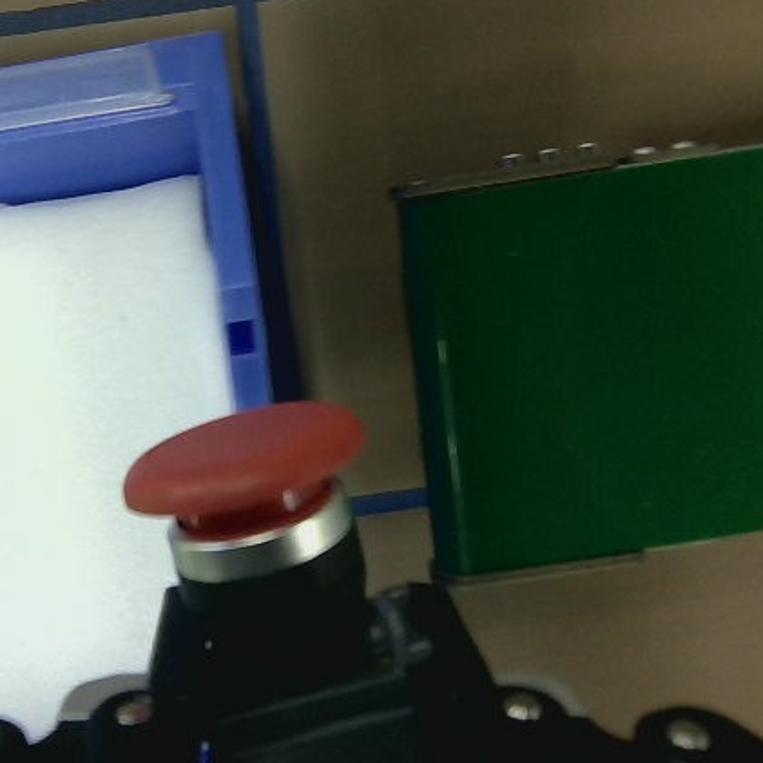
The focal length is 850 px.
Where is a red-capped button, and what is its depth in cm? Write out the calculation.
Pixel: (249, 472)
Endpoints: (129, 505), (363, 441)
Apparent size = √((363 − 129)² + (505 − 441)²) = 243 px
Real size ≈ 4.3 cm
Distance from the camera = focal length × real size / apparent size = 850 × 4.3 / 243 = 15.0 cm
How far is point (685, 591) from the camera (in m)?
0.419
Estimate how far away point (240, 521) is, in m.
0.140
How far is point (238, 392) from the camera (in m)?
0.264
